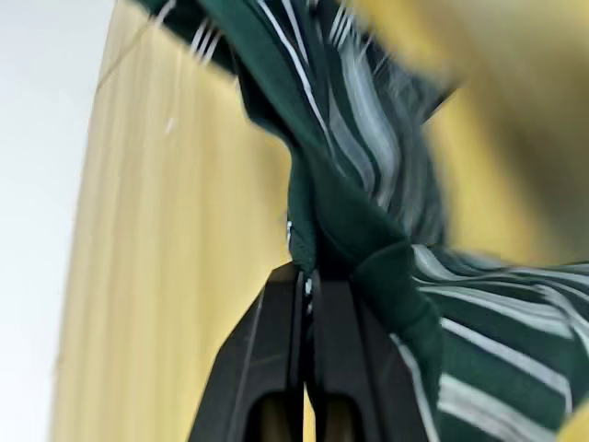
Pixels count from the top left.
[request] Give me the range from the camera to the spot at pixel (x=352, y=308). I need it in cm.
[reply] I'd say 6.7 centimeters.
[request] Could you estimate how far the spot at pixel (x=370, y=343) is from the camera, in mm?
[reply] That's 60 millimeters.
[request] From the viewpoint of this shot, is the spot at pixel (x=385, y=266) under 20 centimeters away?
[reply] Yes
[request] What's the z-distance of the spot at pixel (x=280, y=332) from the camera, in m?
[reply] Depth: 0.063 meters.
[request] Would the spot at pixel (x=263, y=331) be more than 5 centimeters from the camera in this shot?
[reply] Yes
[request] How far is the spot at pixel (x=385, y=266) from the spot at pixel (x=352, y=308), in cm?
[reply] I get 1.9 centimeters.
